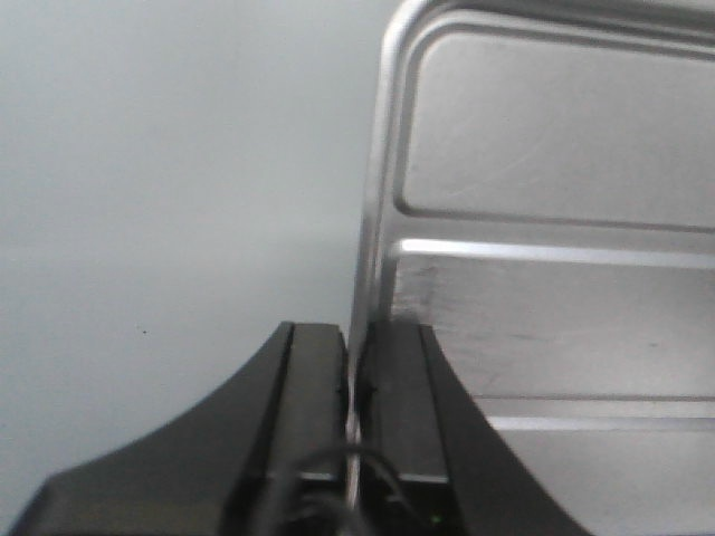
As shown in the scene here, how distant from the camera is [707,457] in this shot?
0.487ft

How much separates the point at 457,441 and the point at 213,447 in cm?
3.4

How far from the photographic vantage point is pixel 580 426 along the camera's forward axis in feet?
0.466

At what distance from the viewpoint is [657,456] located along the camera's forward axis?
147 millimetres

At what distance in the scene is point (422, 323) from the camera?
0.125 metres

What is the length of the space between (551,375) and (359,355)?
2.08 inches

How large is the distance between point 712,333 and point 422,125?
0.084 metres

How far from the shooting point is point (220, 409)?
0.264 ft

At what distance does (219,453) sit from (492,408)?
89 millimetres

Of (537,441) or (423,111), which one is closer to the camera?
(423,111)

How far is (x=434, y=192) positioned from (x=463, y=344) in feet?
0.126

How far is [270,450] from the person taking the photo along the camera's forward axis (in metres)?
0.079

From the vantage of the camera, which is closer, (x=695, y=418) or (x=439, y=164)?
(x=439, y=164)

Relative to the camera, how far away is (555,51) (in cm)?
11.2

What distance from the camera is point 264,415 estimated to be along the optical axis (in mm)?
80

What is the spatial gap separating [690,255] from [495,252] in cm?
4.7

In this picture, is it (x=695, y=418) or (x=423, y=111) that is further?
(x=695, y=418)

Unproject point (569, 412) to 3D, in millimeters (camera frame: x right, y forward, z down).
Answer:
(57, 141, 43)

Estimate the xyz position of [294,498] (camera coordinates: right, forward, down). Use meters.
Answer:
(-0.006, 0.071, 0.033)

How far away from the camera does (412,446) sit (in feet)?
0.253

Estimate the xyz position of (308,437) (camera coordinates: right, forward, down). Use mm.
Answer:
(-5, 82, 29)
